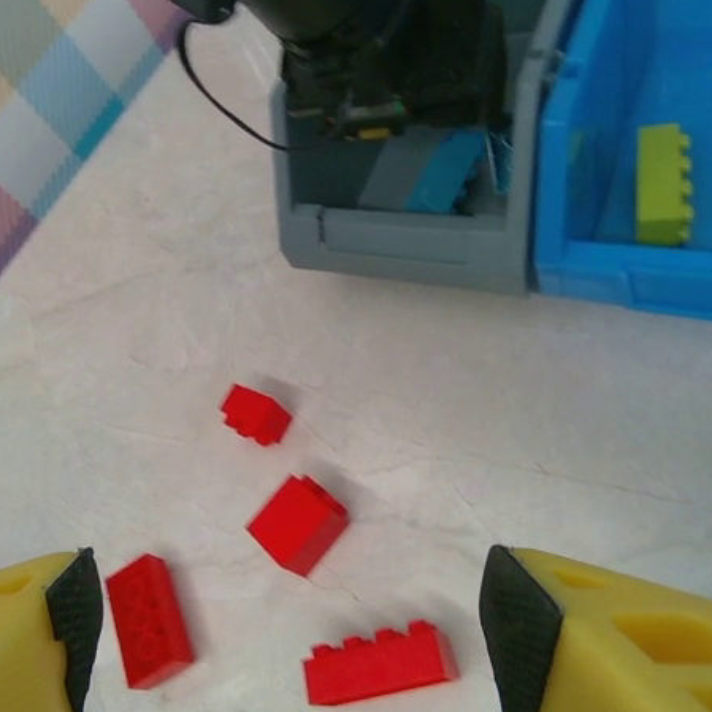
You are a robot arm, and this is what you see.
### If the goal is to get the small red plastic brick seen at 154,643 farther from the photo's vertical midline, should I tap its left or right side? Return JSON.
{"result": "right"}

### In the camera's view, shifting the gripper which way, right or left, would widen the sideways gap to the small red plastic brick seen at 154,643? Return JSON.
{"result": "right"}

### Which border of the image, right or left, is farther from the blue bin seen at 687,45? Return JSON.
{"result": "left"}

